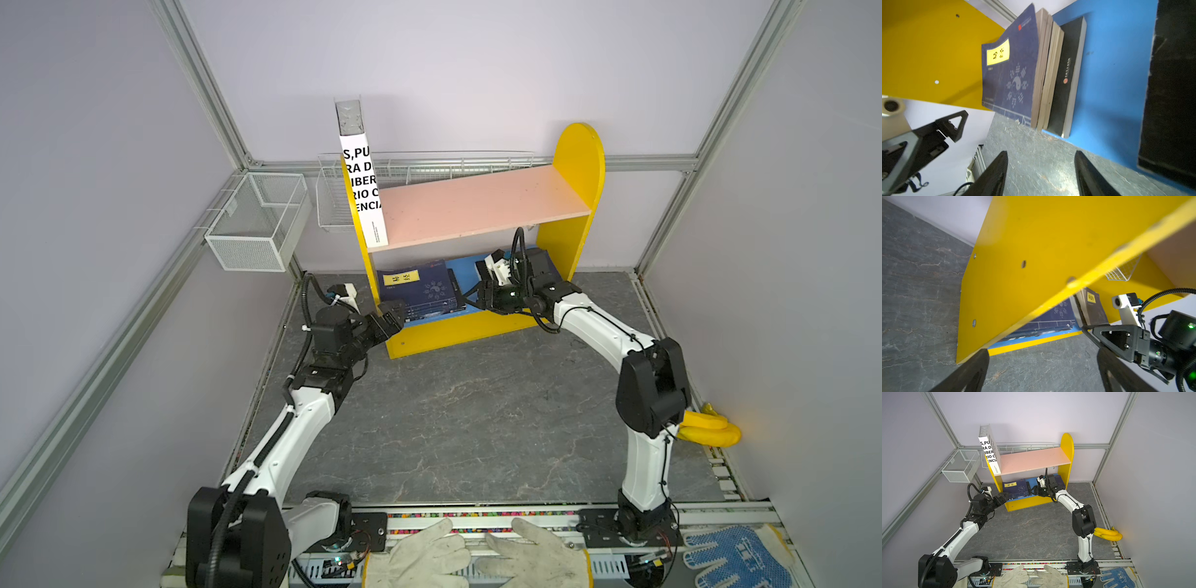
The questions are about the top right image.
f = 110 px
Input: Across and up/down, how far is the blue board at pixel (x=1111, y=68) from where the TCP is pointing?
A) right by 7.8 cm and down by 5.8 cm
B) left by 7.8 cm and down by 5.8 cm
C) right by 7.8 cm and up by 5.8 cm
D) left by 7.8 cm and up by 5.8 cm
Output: C
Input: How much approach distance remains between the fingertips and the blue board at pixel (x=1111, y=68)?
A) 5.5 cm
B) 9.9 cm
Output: A
